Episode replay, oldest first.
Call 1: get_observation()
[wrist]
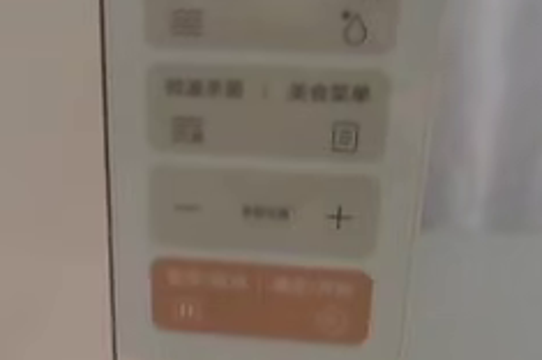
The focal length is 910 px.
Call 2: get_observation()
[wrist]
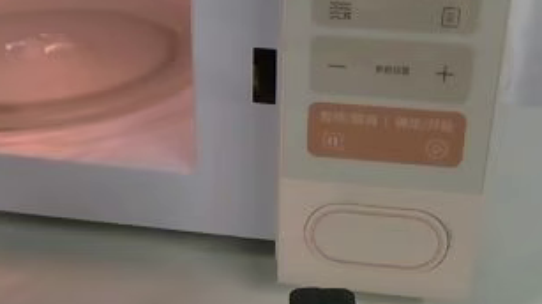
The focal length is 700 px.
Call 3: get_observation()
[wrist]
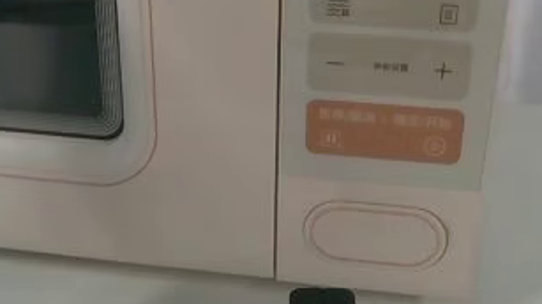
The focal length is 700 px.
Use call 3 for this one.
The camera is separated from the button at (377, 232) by 11.1 inches.
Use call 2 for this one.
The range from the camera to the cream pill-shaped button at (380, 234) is 11.1 inches.
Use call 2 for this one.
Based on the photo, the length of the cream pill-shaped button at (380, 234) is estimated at 2.3 inches.
